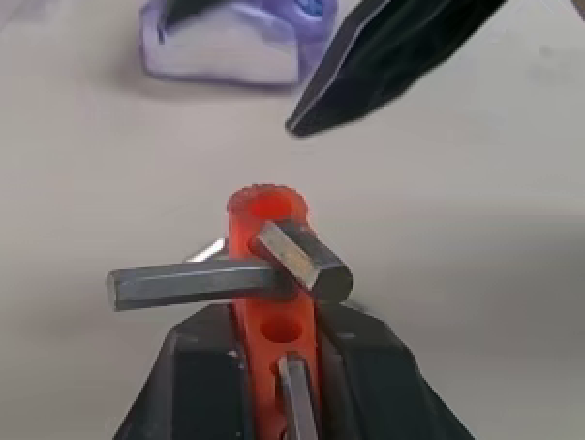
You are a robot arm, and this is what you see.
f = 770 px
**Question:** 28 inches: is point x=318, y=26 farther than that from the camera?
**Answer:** no

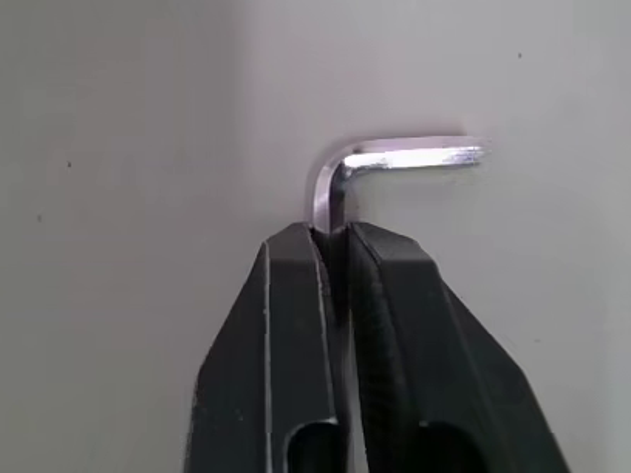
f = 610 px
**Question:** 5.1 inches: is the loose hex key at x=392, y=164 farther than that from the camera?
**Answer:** no

